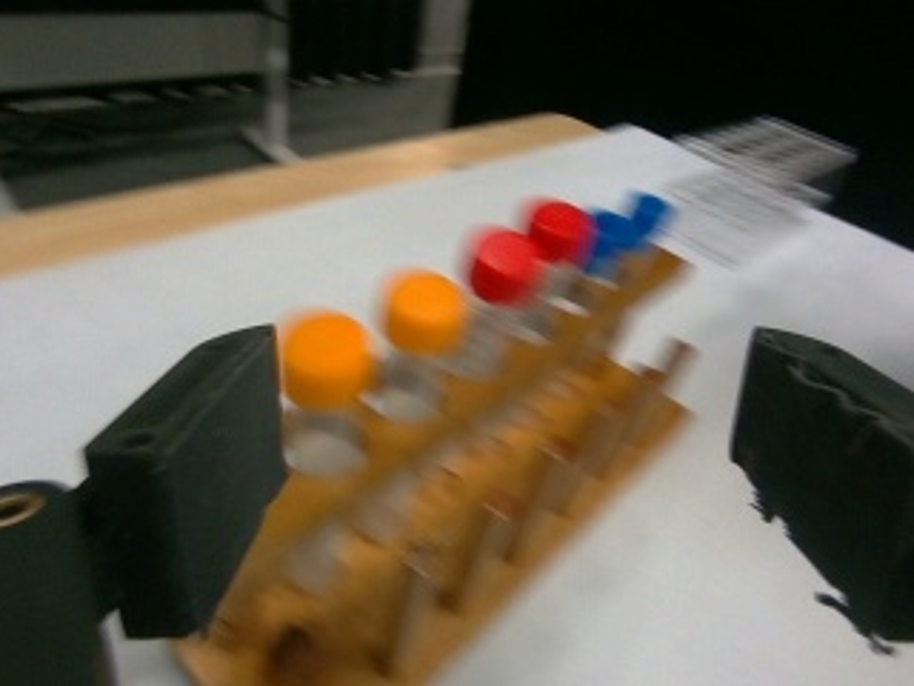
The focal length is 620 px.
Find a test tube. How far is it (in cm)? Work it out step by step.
Location: (424, 301)
Edge pixels: (410, 422), (430, 271)
Size in the image = √((430 - 410)² + (422 - 271)²) = 152 px
True size ≈ 4.3 cm
Depth = focal length × true size / size in the image = 620 × 4.3 / 152 = 17.5 cm
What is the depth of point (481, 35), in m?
1.500
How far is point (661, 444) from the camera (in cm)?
28.9
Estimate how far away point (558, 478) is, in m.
0.198
